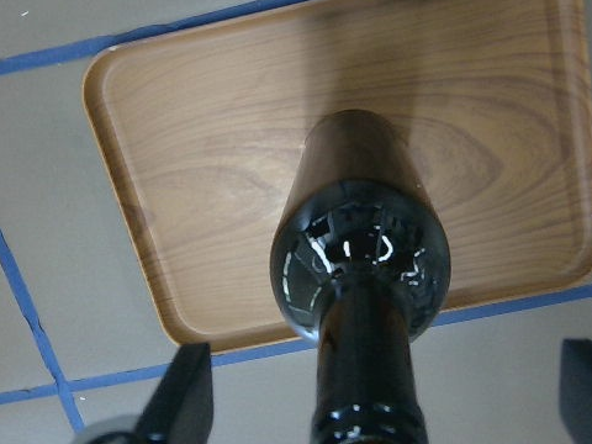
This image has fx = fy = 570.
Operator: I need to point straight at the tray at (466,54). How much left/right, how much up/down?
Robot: 6.7 centimetres to the right and 9.5 centimetres up
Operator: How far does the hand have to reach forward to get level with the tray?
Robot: 20.3 centimetres
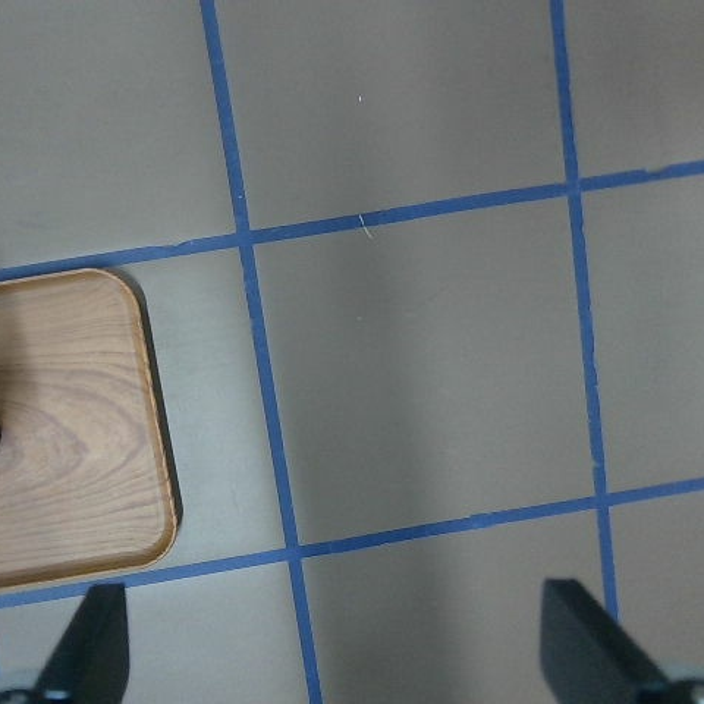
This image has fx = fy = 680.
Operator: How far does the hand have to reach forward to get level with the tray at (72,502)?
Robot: 33.6 centimetres
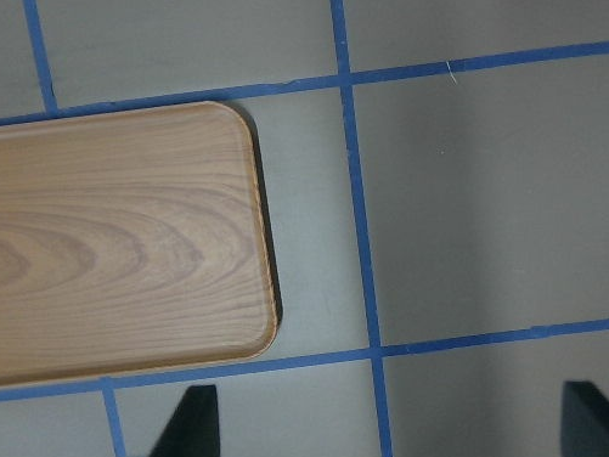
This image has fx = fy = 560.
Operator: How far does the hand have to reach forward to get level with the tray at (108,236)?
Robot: 31.8 centimetres
